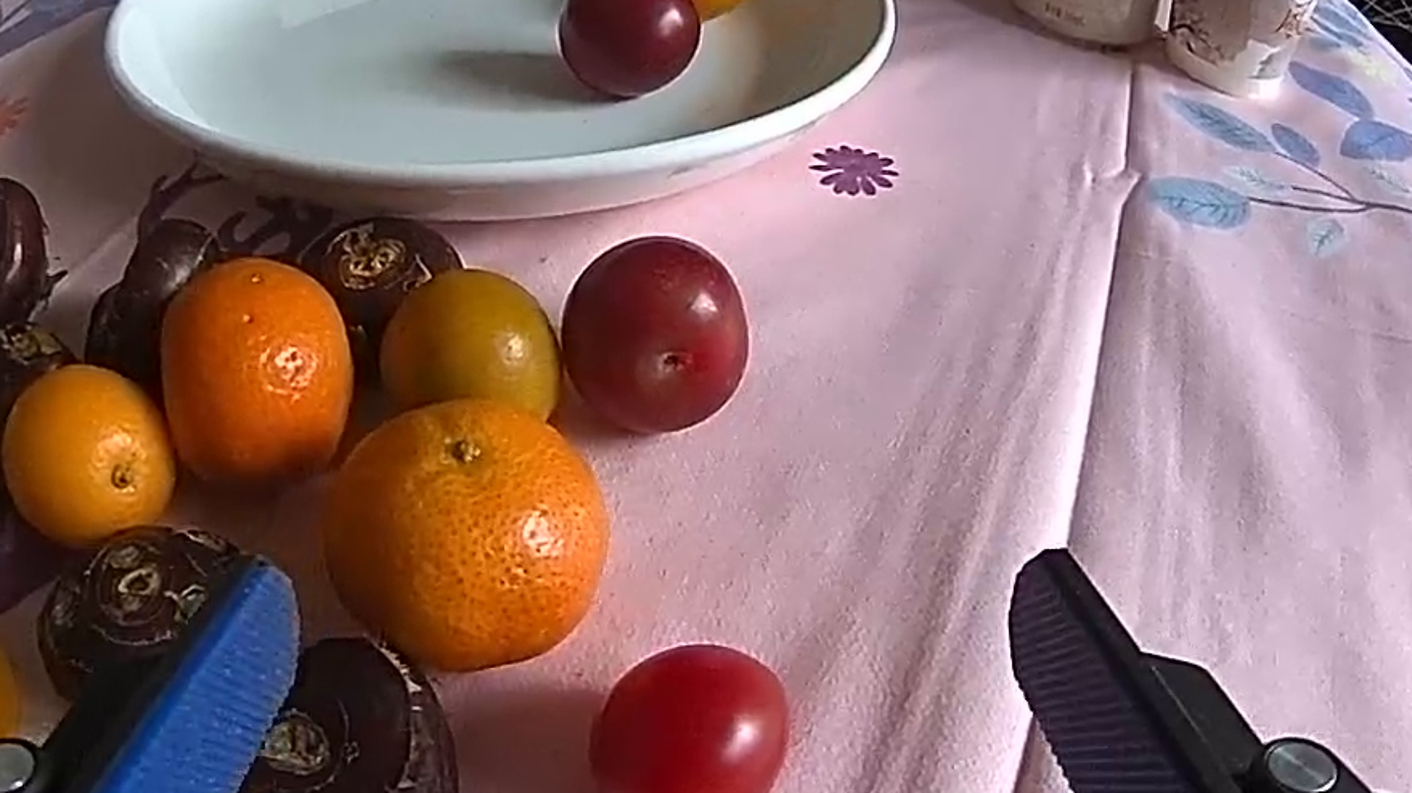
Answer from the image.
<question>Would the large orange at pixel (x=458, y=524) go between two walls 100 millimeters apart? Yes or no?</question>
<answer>yes</answer>
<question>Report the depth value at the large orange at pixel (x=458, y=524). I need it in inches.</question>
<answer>roughly 5.6 inches</answer>
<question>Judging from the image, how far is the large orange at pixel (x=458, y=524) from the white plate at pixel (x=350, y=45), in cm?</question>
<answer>roughly 23.3 centimeters</answer>
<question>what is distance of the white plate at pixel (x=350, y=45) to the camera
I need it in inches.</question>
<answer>roughly 12.8 inches</answer>
